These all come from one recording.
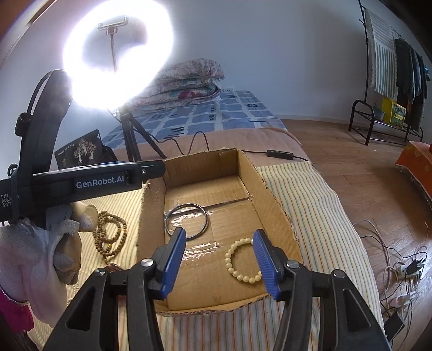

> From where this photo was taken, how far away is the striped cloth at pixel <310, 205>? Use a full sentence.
From where the picture was taken, the striped cloth at pixel <310, 205> is about 26.3 centimetres away.
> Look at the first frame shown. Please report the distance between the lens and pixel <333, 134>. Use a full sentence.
Relative to the camera, pixel <333, 134> sits at a depth of 122.5 centimetres.
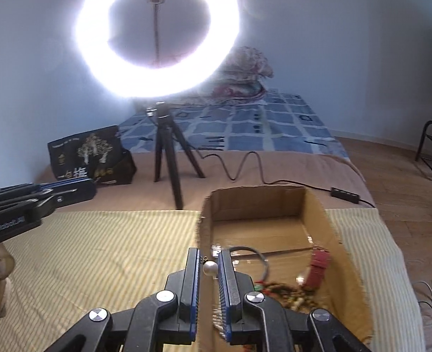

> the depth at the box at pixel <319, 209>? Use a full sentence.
The box at pixel <319, 209> sits 28.9 centimetres from the camera.
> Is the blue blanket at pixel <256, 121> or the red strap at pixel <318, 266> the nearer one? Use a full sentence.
Of the two, the blue blanket at pixel <256, 121> and the red strap at pixel <318, 266>, the one nearest the camera is the red strap.
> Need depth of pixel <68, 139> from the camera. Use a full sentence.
The camera sees pixel <68, 139> at a depth of 45.3 centimetres.
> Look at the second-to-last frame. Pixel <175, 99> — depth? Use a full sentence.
Looking through the camera, pixel <175, 99> is about 99.6 centimetres away.
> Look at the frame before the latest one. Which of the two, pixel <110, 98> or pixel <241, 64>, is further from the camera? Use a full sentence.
Of pixel <110, 98> and pixel <241, 64>, the more distant from the viewpoint is pixel <241, 64>.
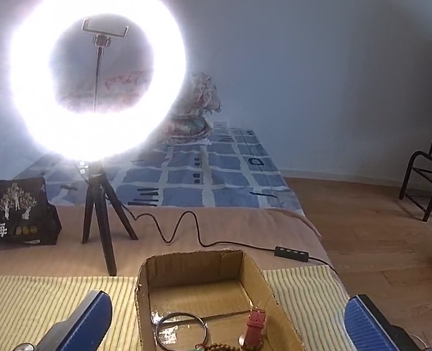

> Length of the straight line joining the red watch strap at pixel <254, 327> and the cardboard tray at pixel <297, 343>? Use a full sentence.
The distance from the red watch strap at pixel <254, 327> to the cardboard tray at pixel <297, 343> is 5.6 centimetres.
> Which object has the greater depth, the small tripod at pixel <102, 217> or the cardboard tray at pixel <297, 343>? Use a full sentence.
Of the pair the small tripod at pixel <102, 217> and the cardboard tray at pixel <297, 343>, the one farther out is the small tripod.
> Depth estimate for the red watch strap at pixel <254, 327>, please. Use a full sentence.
In camera coordinates, the red watch strap at pixel <254, 327> has a depth of 30.1 centimetres.
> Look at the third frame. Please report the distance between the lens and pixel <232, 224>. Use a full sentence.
Pixel <232, 224> lies at roughly 63.4 centimetres from the camera.
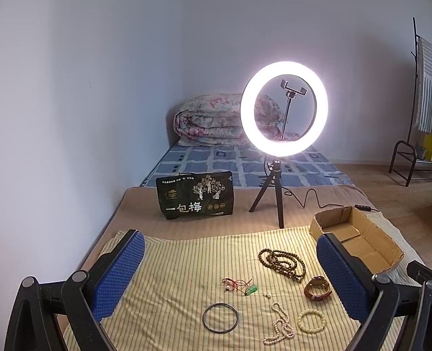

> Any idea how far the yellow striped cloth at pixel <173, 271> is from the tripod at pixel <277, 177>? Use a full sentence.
The yellow striped cloth at pixel <173, 271> and the tripod at pixel <277, 177> are 38.6 centimetres apart.
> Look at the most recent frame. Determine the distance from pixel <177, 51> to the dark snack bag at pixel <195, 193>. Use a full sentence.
The real-world distance between pixel <177, 51> and the dark snack bag at pixel <195, 193> is approximately 128.4 centimetres.
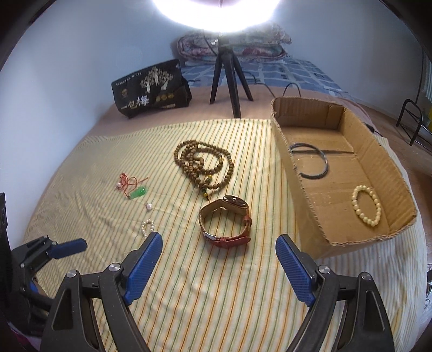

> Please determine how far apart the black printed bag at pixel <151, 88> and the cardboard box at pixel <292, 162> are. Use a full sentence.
The actual distance between the black printed bag at pixel <151, 88> and the cardboard box at pixel <292, 162> is close to 42.3 centimetres.
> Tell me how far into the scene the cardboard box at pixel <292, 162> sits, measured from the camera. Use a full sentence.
The estimated depth of the cardboard box at pixel <292, 162> from the camera is 15.9 centimetres.
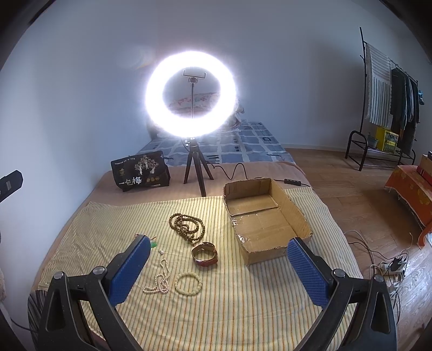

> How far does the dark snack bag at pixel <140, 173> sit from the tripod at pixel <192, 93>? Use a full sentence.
Measured point to point, the tripod at pixel <192, 93> and the dark snack bag at pixel <140, 173> are 36.3 centimetres apart.
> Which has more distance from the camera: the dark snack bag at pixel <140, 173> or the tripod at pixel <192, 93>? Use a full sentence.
Between the tripod at pixel <192, 93> and the dark snack bag at pixel <140, 173>, the one lying at greater depth is the dark snack bag.
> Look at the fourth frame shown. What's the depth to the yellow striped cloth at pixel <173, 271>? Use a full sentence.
The yellow striped cloth at pixel <173, 271> lies at roughly 45.8 centimetres from the camera.
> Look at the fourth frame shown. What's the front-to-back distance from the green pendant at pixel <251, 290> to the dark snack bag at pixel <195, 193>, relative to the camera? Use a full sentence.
The dark snack bag at pixel <195, 193> is farther from the camera than the green pendant at pixel <251, 290> by 23.0 centimetres.
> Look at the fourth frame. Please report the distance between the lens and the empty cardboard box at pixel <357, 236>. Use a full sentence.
The distance between the lens and the empty cardboard box at pixel <357, 236> is 50.9 centimetres.
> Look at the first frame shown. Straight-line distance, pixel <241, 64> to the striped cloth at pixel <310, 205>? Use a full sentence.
As the crow flies, pixel <241, 64> to the striped cloth at pixel <310, 205> is 149.0 centimetres.
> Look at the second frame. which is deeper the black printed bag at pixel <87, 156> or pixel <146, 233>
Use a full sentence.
Ranking the black printed bag at pixel <87, 156> and pixel <146, 233> by depth, the farther comes out as the black printed bag at pixel <87, 156>.
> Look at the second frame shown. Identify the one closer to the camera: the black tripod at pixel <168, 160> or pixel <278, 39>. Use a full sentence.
Of the black tripod at pixel <168, 160> and pixel <278, 39>, the one in front from the camera's view is the black tripod at pixel <168, 160>.
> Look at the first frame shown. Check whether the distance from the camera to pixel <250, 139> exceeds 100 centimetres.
No
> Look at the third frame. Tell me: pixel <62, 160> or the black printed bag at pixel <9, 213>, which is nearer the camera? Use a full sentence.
Looking at pixel <62, 160> and the black printed bag at pixel <9, 213>, the camera sits closer to the black printed bag at pixel <9, 213>.
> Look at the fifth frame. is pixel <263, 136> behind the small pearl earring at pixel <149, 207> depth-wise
Yes
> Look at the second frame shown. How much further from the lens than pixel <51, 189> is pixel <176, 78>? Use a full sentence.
The depth gap between pixel <51, 189> and the farther pixel <176, 78> is 19.6 centimetres.
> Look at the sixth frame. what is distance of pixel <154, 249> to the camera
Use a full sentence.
The scene depth at pixel <154, 249> is 39.0 centimetres.
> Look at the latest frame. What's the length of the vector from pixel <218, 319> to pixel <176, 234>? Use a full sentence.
The distance from pixel <218, 319> to pixel <176, 234> is 25.2 centimetres.
